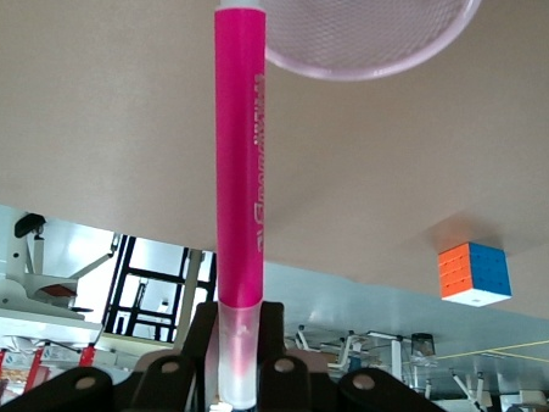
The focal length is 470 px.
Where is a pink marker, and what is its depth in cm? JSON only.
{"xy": [241, 17], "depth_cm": 12.5}
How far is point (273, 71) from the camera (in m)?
0.341
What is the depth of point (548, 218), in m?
0.511
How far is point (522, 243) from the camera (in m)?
0.578
